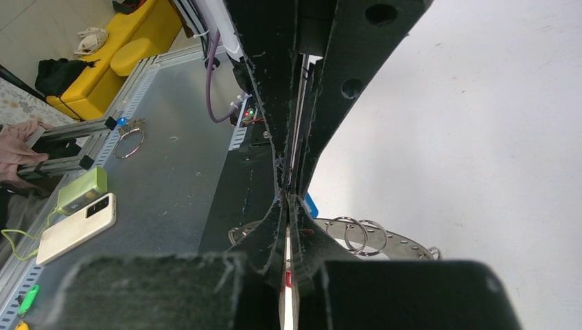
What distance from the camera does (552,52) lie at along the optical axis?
17.72 inches

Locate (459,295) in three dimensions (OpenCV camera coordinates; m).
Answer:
(0.017, 0.013, 0.030)

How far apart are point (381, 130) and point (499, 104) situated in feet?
0.554

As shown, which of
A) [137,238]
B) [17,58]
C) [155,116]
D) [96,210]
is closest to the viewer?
[137,238]

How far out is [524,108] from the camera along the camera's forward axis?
413mm

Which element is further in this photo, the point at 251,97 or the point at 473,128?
the point at 251,97

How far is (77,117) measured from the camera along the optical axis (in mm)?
2213

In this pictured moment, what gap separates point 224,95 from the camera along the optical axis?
0.680 metres

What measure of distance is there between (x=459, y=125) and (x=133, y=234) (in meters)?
0.566

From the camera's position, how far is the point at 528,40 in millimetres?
479

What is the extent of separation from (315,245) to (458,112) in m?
0.448

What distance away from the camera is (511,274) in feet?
1.012

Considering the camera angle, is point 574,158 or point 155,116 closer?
point 574,158

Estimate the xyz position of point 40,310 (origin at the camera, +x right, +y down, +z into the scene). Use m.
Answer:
(-0.422, 0.240, 0.495)

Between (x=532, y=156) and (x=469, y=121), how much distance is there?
3.57 inches

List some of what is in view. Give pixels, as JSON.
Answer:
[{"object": "keyring", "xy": [405, 244]}, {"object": "blue tag", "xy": [310, 205]}]

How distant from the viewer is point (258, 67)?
0.330ft

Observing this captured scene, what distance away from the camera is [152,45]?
230.4 cm
